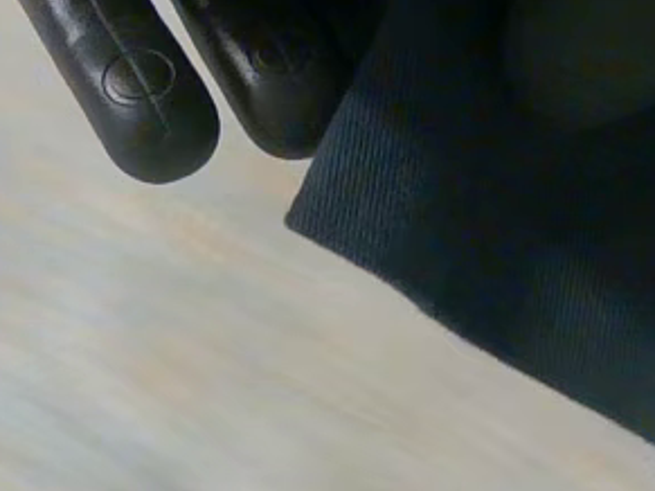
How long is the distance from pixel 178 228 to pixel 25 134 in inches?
4.50

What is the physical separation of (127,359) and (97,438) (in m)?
0.055

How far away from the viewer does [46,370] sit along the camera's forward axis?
22.89 inches

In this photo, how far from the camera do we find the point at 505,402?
1.790ft

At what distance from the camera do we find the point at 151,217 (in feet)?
1.828

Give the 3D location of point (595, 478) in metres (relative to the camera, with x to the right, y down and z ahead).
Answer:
(0.165, 0.143, 0.545)

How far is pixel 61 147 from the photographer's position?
0.560m

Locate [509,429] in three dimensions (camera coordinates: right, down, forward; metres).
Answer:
(0.113, 0.112, 0.548)

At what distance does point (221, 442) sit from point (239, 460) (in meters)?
0.016

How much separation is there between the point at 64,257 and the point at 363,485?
0.235m

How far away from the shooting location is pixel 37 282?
1.885ft

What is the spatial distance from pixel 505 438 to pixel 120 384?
0.796 feet

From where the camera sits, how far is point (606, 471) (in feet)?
1.785

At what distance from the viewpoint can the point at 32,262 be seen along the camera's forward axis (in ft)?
1.882

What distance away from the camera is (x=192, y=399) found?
571 mm

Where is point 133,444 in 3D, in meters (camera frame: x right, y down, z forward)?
(-0.121, 0.124, 0.580)

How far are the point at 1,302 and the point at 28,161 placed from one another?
0.092m

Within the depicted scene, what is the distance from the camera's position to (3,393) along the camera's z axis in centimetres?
58.8
